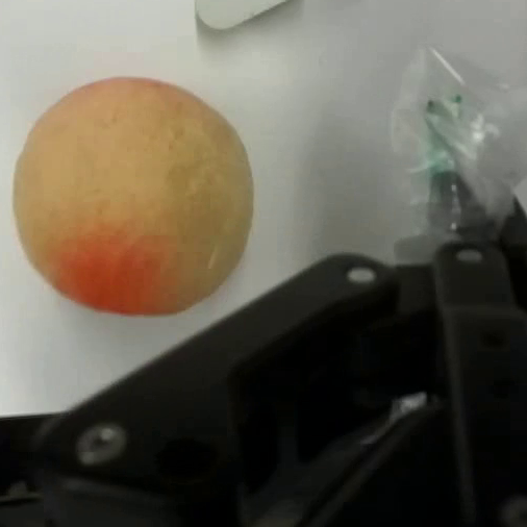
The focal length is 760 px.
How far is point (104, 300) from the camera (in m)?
0.213
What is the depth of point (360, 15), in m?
0.260
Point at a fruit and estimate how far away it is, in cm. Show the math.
Pixel: (134, 175)
Endpoints: (14, 196), (252, 196)
Span in the image = 252 - 14 = 238 px
Actual span ~ 6.9 cm
Distance from the camera = focal length * actual span / span in the image = 760 * 6.9 / 238 = 22.0 cm
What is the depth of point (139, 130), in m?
0.213
